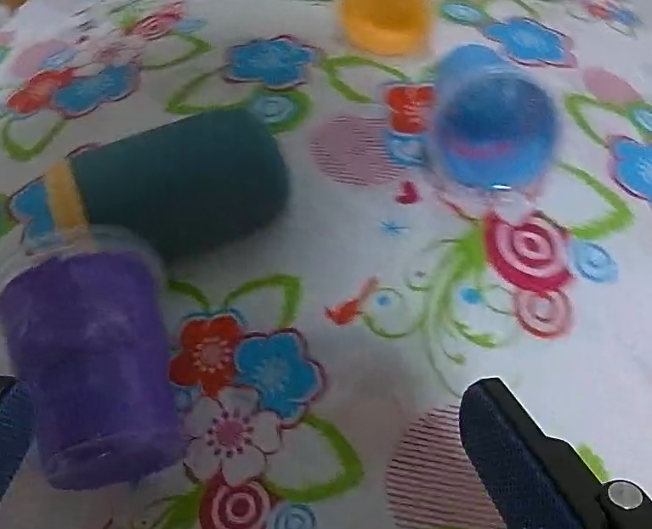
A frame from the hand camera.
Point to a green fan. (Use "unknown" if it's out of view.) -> unknown
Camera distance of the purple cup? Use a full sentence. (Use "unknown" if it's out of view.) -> The purple cup is at a depth of 155 millimeters.
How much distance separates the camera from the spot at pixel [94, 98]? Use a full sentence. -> Seen from the camera, the spot at pixel [94, 98] lies at a depth of 354 millimeters.
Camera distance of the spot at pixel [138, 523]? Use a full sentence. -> Measured from the camera, the spot at pixel [138, 523] is 177 millimeters away.
